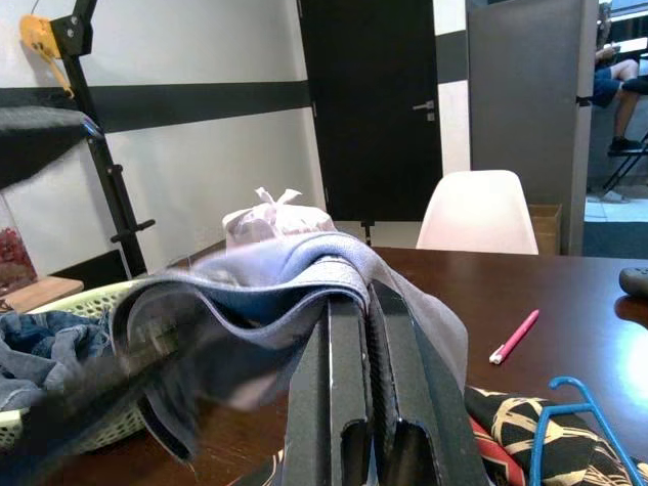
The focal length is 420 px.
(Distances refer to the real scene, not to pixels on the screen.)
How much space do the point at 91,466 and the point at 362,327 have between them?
459mm

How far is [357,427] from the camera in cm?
6.7

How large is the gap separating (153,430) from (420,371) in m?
0.119

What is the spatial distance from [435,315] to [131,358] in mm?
102

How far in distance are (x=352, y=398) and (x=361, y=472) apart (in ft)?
0.039

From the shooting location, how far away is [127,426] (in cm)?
43.2

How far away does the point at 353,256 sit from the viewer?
0.112 metres

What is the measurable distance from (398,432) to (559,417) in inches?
12.96

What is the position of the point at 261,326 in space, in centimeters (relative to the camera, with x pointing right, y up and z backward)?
(-1.7, -2.3, -11.4)

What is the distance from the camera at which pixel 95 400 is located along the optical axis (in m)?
0.127

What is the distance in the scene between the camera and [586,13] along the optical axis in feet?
5.249

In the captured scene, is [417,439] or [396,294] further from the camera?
[396,294]

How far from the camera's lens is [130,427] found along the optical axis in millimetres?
437

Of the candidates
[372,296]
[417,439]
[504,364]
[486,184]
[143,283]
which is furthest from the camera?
[486,184]

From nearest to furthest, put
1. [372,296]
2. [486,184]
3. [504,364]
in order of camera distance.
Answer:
[372,296] < [504,364] < [486,184]

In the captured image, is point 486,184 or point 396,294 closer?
point 396,294

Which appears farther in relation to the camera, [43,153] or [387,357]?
[43,153]

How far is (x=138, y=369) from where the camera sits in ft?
0.427

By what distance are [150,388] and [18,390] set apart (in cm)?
38.1

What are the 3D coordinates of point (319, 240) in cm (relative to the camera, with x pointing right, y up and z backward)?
(-0.1, 0.1, -11.8)

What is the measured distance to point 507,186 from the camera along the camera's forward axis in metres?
1.165

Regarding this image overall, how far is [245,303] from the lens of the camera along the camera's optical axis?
0.113m

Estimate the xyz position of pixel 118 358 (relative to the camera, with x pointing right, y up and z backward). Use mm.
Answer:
(-66, -37, -132)
